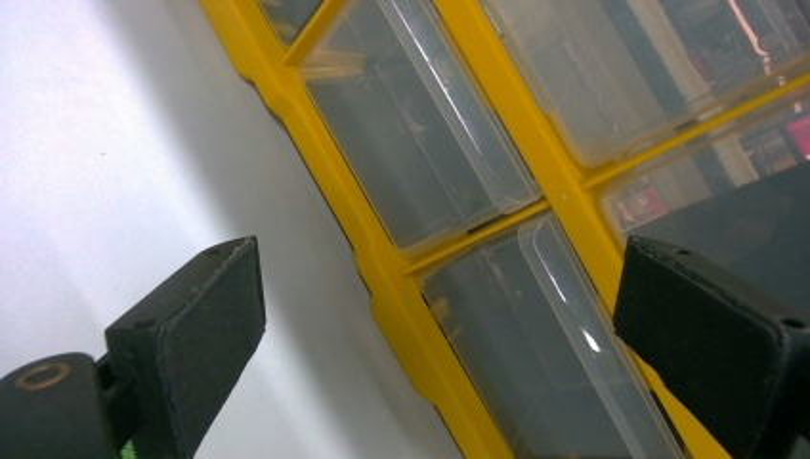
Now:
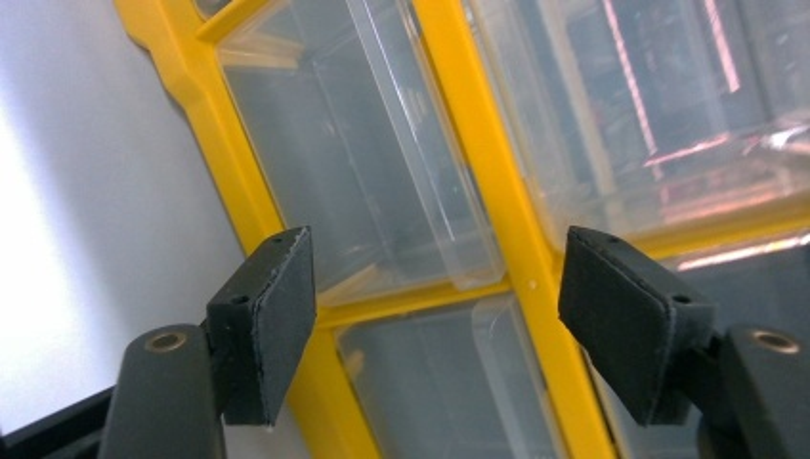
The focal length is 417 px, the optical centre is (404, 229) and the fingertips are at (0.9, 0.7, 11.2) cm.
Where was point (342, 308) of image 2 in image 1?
[421, 255]
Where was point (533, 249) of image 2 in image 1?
[560, 168]
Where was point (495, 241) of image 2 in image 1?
[527, 168]
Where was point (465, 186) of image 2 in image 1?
[495, 128]
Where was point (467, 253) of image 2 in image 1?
[506, 183]
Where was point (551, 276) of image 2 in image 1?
[579, 187]
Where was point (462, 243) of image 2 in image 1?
[500, 175]
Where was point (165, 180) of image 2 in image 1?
[275, 174]
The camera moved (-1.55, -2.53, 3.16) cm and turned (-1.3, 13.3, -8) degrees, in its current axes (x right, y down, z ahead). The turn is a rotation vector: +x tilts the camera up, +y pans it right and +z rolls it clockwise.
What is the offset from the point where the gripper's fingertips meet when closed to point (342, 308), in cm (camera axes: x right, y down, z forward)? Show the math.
In image 1: (421, 255)
Lens distortion: small
With the camera's turn undone = (421, 255) rotated by (1.3, -13.3, 8) degrees = (320, 241)
Shift in y = 241 − 308 = -67 px
Pixels from centre = 241 − 229 = 12 px
Depth = (focal length × move down − pixels from centre × move ahead) / shift = (417 × (-2.53) − 12 × 3.16) / (-67) = (-1055.01 − 37.92) / (-67) = -1092.93 / (-67) = 16.3 cm
Right of the camera = (x − centre x) × depth / focal length = (342 − 404) × 16.3 / 417 = -2.4 cm
Down from the camera = (y − centre y) × depth / focal length = (308 − 229) × 16.3 / 417 = 3.1 cm
Offset = (right, down, depth) − fingertips = (-2.4, 3.1, 16.3) − (0.9, 0.7, 11.2) = (-3.3, 2.4, 5.1) cm
Between the fingers? no
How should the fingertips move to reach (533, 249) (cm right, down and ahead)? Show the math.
In image 1: (560, 168)
Lens distortion: small
With the camera's turn undone = (560, 168) rotated by (1.3, -13.3, 8) degrees = (464, 177)
Shift in y = 177 − 249 = -72 px
Pixels from centre = 177 − 229 = -52 px
Depth = (focal length × move down − pixels from centre × move ahead) / shift = (417 × (-2.53) − (-52) × 3.16) / (-72) = (-1055.01 − (-164.32)) / (-72) = -890.69 / (-72) = 12.4 cm
Right of the camera = (x − centre x) × depth / focal length = (533 − 404) × 12.4 / 417 = 3.8 cm
Down from the camera = (y − centre y) × depth / focal length = (249 − 229) × 12.4 / 417 = 0.6 cm
Offset = (right, down, depth) − fingertips = (3.8, 0.6, 12.4) − (0.9, 0.7, 11.2) = (2.9, -0.1, 1.2) cm
Between the fingers? maybe
